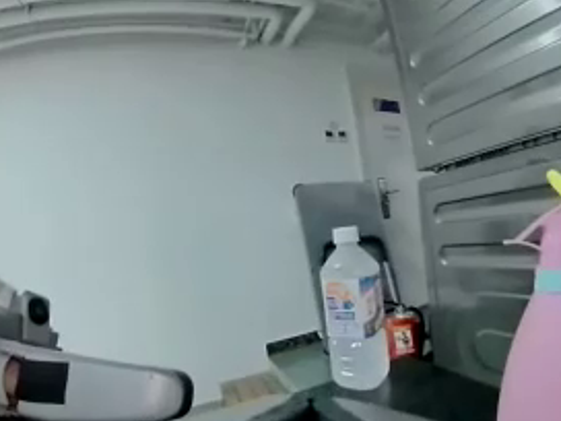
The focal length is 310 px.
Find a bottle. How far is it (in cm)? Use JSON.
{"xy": [353, 314], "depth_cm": 36.0}
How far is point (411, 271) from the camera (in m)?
2.542
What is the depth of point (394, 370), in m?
0.402
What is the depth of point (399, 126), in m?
2.603
